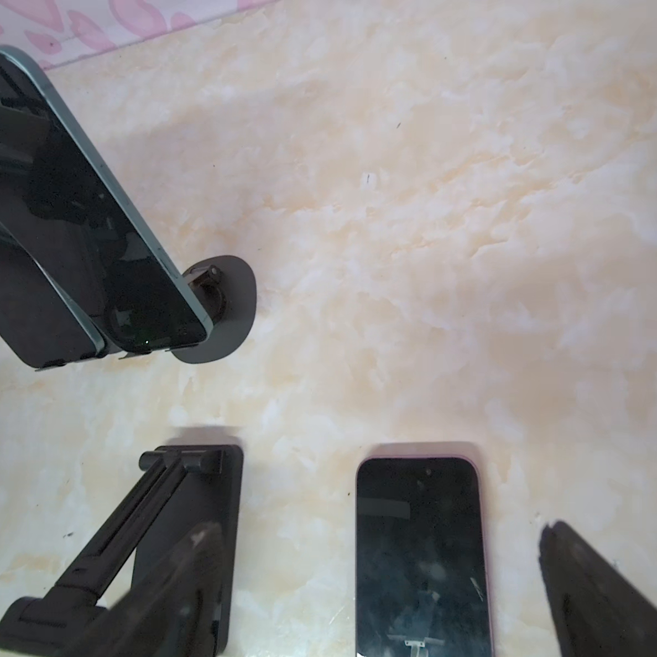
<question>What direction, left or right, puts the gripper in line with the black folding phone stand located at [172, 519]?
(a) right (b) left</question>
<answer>(b)</answer>
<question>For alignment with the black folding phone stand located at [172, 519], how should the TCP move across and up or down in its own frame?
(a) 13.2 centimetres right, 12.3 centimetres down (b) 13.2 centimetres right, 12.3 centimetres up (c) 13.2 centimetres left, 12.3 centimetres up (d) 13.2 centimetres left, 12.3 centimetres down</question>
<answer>(d)</answer>
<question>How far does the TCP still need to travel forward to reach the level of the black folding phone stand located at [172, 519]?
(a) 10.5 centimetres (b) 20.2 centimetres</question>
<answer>(a)</answer>
